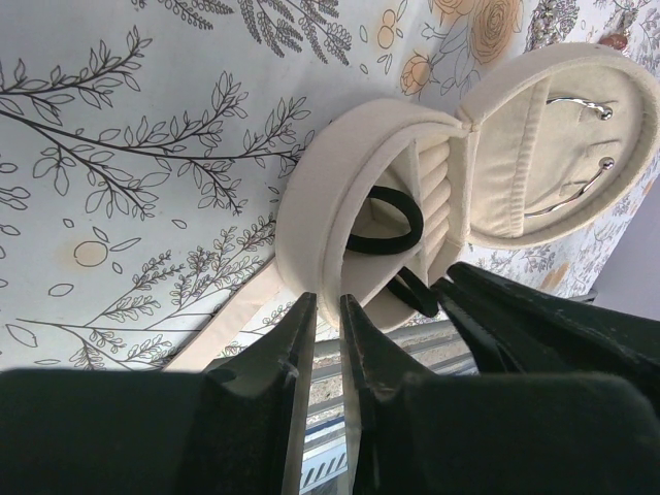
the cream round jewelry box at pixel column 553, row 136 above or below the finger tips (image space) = Above.
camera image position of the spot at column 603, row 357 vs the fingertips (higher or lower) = Lower.
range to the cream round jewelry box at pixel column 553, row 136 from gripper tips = 13.1 cm.
